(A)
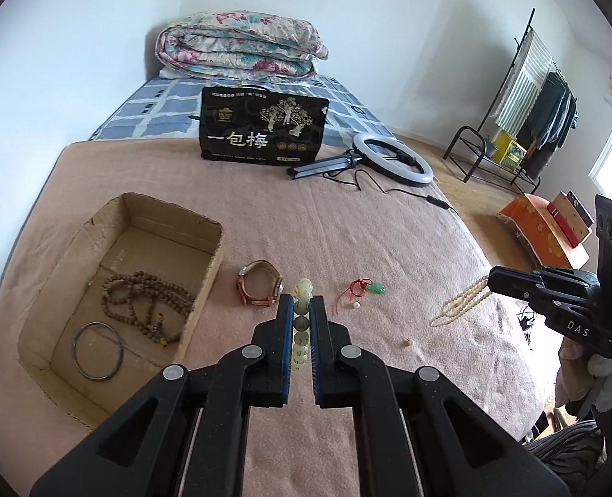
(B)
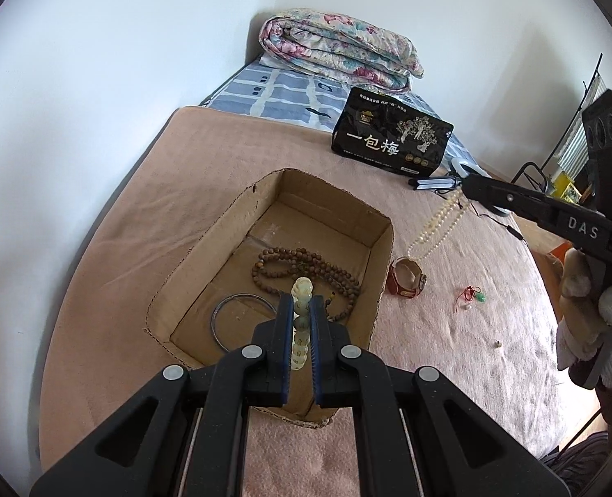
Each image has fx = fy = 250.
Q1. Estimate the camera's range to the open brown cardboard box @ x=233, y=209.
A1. About 260 mm.

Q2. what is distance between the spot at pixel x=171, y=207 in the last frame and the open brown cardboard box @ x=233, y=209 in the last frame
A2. Looks like 117 mm.

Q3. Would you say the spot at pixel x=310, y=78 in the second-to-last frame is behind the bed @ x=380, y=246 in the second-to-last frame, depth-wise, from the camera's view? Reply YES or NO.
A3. YES

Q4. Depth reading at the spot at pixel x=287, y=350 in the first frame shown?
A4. I'd estimate 83 mm.

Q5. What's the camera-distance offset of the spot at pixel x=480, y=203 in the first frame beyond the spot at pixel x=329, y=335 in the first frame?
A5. 1397 mm.

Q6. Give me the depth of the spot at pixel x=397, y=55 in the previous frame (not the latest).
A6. The camera is 1277 mm from the spot at pixel x=397, y=55 in the previous frame (not the latest).

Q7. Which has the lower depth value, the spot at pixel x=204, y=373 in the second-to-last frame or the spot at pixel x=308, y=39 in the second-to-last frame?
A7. The spot at pixel x=204, y=373 in the second-to-last frame is closer to the camera.

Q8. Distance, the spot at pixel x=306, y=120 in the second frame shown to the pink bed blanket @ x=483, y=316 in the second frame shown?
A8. 575 mm

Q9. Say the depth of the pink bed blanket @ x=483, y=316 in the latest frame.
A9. Roughly 333 mm.

